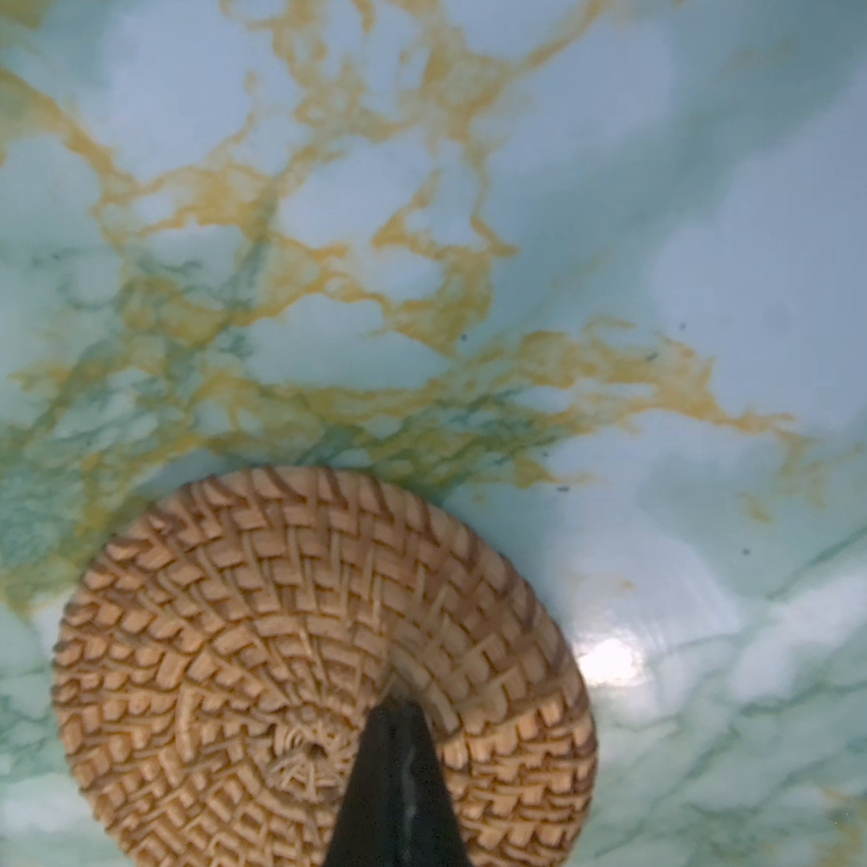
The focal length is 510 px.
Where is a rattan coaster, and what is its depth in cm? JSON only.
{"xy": [289, 594], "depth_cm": 9.1}
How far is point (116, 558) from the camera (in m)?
0.094
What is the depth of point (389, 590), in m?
0.088
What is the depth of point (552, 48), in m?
0.071
